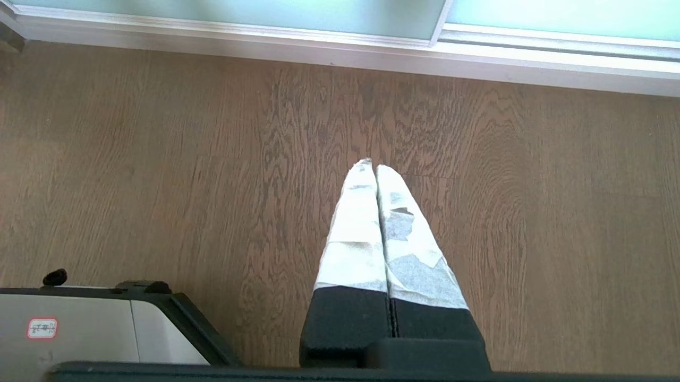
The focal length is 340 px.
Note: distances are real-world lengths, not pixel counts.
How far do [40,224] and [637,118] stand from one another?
46.37 inches

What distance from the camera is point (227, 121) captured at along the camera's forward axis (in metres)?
0.68

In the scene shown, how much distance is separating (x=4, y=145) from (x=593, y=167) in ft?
3.77

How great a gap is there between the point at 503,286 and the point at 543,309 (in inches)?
3.24

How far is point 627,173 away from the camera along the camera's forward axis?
66.3 centimetres

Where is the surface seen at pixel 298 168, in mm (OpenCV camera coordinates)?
(-85, -45, 656)

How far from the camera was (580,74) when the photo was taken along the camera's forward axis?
65.4 centimetres

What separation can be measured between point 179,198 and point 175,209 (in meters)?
0.02

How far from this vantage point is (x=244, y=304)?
0.61 meters

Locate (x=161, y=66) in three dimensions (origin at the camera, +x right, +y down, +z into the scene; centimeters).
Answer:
(-37.2, -26.0, 69.9)

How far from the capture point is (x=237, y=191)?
25.47 inches

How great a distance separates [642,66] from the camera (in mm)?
620

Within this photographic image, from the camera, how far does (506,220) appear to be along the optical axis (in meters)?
0.64

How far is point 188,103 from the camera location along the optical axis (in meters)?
0.68

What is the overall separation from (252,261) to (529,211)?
1.723 ft

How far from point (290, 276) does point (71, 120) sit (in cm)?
53.7

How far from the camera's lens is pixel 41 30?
683 millimetres

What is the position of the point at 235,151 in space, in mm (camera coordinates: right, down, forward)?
(-207, -79, 663)
